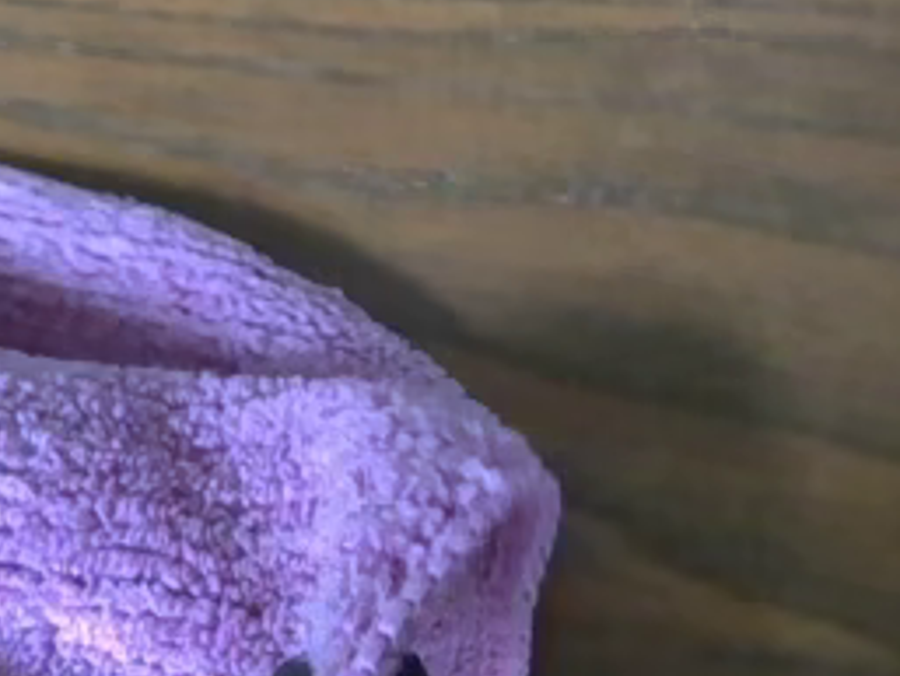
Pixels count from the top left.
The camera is 0.14 m above the table.
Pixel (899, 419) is 0.00 m above the table.
